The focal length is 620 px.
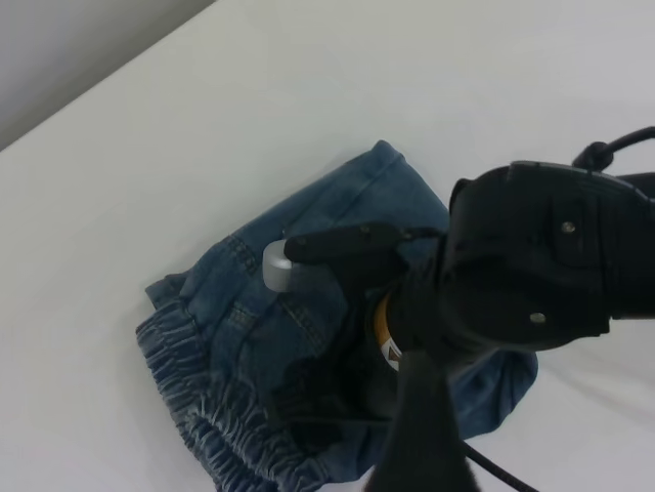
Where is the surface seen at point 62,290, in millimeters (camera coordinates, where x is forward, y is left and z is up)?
(503, 216, -30)

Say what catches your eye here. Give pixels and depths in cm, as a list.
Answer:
- pants (346, 197): 49.2 cm

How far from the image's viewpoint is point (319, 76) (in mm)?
552

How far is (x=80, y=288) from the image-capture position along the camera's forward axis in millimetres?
502

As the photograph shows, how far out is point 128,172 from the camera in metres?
0.532

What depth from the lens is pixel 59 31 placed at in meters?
0.564

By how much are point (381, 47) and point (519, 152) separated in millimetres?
154

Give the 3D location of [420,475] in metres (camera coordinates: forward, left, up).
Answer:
(0.084, -0.011, -0.030)

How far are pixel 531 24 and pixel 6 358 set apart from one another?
0.516 m

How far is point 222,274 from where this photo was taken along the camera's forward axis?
0.476 metres

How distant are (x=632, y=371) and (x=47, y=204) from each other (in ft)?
1.571

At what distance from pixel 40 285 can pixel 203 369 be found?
0.528 ft

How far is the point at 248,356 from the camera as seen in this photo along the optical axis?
45.1cm

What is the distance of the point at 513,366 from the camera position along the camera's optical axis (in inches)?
17.49

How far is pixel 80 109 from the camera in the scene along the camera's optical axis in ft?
1.836
